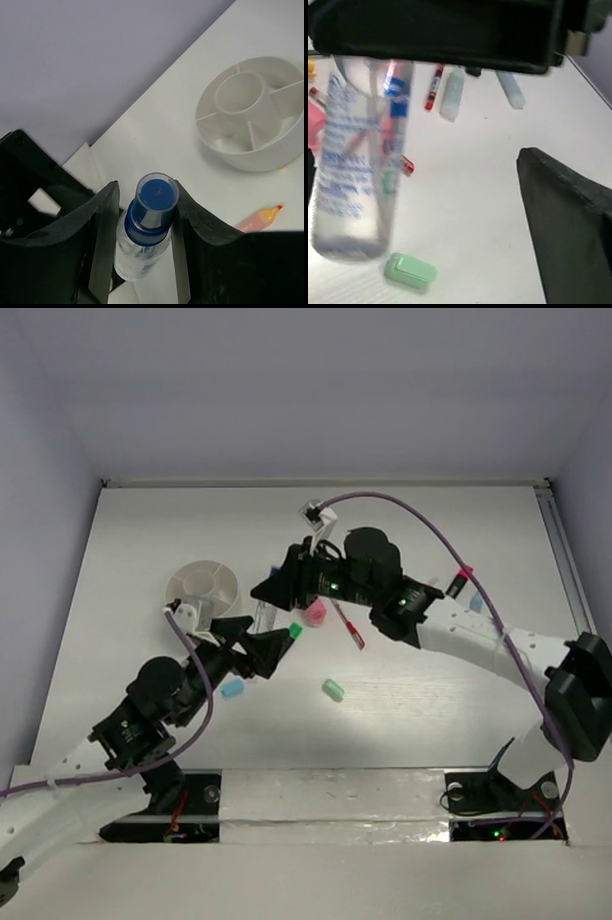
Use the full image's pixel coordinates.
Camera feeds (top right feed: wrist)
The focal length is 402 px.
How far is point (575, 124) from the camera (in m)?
0.65
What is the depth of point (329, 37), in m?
0.13
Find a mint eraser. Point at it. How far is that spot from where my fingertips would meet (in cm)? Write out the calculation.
Where the fingertips would meet: pixel (413, 155), depth ≈ 14.9 cm
Mint eraser: pixel (409, 271), depth ≈ 36.3 cm
Forward = object depth − fingertip depth = 36.3 − 14.9 = 21.4 cm
Right of the fingertips ≈ -1.2 cm
Down from the fingertips ≈ 12.9 cm
Distance = √(forward² + right² + down²) = √(21.4² + (-1.2)² + 12.9²) = 25.0 cm
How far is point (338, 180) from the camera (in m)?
0.14
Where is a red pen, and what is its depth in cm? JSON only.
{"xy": [435, 88], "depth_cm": 54.5}
